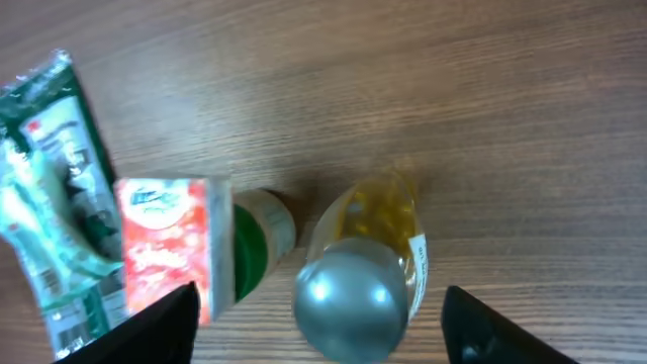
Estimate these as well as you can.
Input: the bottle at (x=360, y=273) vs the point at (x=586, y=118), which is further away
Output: the point at (x=586, y=118)
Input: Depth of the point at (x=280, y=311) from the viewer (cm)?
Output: 26.9 cm
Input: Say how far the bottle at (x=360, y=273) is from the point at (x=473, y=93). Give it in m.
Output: 0.186 m
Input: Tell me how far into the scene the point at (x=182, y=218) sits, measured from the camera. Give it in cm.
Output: 15.7 cm
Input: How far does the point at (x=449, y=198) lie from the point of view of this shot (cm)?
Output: 23.0 cm
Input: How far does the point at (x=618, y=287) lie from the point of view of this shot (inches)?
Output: 8.3 in
